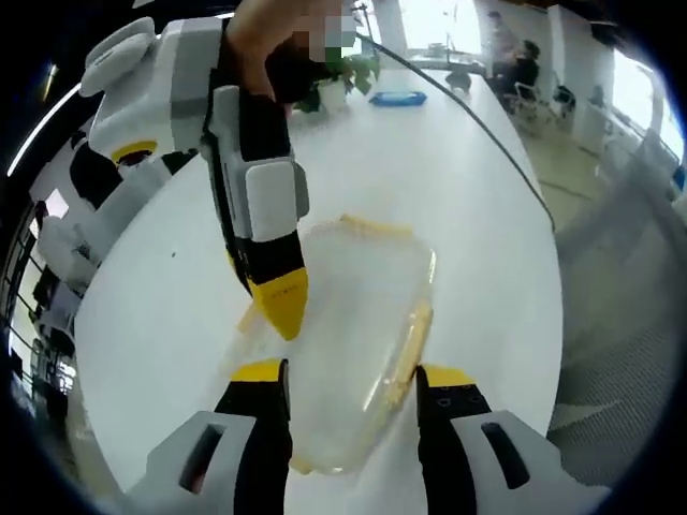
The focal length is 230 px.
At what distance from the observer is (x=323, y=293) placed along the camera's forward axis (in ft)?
0.76

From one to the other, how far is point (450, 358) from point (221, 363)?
0.745 ft

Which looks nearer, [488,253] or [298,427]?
[298,427]

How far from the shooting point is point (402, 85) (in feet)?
2.60

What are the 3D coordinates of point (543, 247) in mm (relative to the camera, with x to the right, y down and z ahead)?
(239, -13, 205)

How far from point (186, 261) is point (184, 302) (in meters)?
0.09

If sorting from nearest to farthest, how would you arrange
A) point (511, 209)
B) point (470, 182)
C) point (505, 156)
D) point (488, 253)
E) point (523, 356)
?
point (523, 356) → point (488, 253) → point (511, 209) → point (470, 182) → point (505, 156)

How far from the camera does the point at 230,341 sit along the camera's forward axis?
213 millimetres

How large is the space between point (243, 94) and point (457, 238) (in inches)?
9.60

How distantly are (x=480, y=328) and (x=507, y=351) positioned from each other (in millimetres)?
35

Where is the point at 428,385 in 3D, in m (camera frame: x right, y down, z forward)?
(0.034, 0.055, 0.082)

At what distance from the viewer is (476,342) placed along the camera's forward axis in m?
0.17

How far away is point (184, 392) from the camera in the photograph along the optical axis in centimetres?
17.8

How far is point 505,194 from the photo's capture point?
0.881 ft

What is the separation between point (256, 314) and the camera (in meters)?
0.23

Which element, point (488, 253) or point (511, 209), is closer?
point (488, 253)

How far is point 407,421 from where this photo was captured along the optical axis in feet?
0.47

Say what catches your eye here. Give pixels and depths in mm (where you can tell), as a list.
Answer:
- clear plastic container (360,322)
- white table (429,184): 306 mm
- black cable (505,150)
- potted plant (345,77): 504 mm
